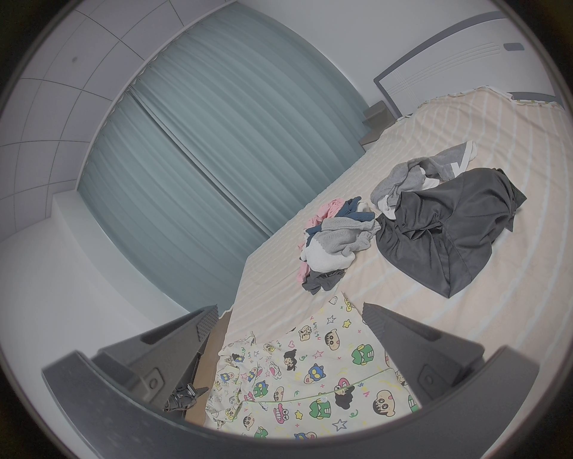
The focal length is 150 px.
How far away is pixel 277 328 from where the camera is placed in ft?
1.556

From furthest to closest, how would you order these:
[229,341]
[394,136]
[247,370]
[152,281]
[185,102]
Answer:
[152,281], [185,102], [394,136], [229,341], [247,370]

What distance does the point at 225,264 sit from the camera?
166.2 centimetres

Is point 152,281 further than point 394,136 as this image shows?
Yes

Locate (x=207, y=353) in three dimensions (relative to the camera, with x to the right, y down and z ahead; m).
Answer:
(-0.947, 1.498, 1.422)

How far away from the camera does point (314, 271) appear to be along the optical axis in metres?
0.473

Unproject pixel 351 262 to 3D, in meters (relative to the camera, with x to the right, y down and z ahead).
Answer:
(0.200, 0.101, 0.447)

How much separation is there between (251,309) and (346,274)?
498 millimetres

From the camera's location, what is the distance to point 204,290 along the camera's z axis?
1.740 metres

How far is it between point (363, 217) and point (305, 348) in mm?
426

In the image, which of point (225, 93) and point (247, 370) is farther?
point (225, 93)

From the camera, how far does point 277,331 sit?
462 millimetres

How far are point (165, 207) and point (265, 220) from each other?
108.2 centimetres

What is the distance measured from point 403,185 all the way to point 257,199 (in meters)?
1.253

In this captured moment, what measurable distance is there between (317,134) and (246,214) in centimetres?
105.6

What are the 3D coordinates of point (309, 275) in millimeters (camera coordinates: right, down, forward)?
(87, 169, 555)

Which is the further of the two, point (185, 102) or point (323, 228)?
point (185, 102)

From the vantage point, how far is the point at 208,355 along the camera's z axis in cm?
138.5

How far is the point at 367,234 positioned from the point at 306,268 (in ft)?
0.797

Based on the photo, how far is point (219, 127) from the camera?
1.200 meters

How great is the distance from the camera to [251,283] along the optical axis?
0.925 m

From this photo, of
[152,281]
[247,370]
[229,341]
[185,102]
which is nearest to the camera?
[247,370]

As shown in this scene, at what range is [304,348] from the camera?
33.2 cm
